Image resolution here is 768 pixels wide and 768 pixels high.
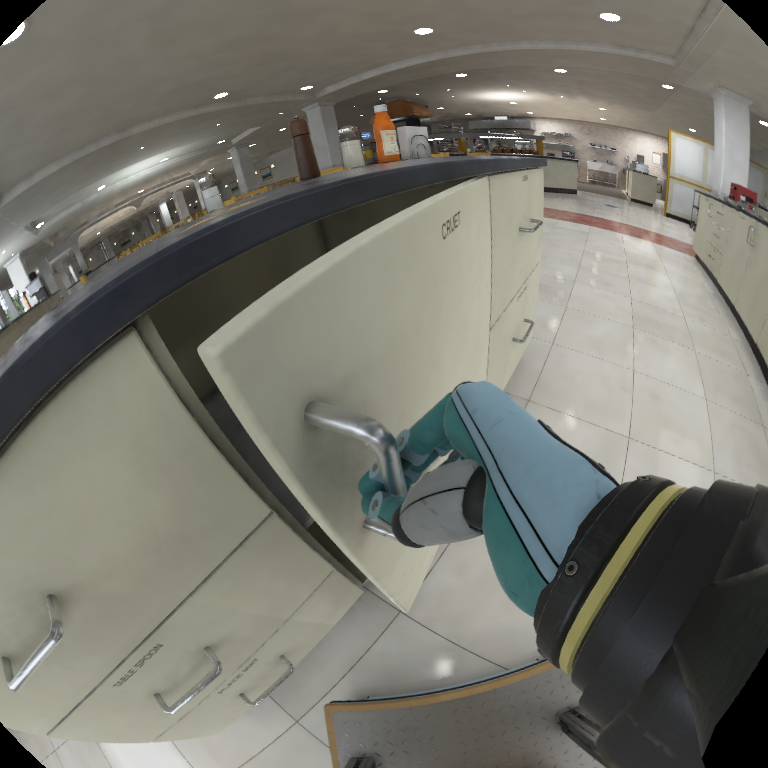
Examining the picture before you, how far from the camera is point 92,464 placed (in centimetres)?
14.0

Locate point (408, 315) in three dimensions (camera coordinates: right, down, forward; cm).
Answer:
(2.0, -5.5, 24.2)

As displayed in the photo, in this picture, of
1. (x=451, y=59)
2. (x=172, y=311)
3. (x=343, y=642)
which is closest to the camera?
(x=172, y=311)

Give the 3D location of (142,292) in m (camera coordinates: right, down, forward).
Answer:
(-0.144, -0.055, 0.139)

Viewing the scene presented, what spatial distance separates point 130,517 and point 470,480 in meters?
0.253

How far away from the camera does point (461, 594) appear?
26.52 inches

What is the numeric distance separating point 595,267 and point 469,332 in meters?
2.435

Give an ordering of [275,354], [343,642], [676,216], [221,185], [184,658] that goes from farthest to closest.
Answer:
[221,185]
[676,216]
[343,642]
[184,658]
[275,354]

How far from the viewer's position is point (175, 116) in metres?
2.370

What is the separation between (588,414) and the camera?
3.379 feet

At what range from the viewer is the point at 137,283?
134 millimetres

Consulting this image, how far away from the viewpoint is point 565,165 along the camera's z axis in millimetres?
4901

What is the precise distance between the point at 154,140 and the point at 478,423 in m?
5.858

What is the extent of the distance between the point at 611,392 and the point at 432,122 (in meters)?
14.756

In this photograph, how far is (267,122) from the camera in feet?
15.372

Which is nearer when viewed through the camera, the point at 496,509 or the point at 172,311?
the point at 496,509

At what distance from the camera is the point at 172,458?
196mm

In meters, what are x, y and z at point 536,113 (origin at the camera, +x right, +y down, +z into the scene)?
(5.333, -9.460, 6.866)

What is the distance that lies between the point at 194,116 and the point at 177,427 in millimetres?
5260

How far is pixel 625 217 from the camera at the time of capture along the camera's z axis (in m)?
3.603

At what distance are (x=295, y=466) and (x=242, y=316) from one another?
78 mm

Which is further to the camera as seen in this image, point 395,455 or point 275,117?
point 275,117
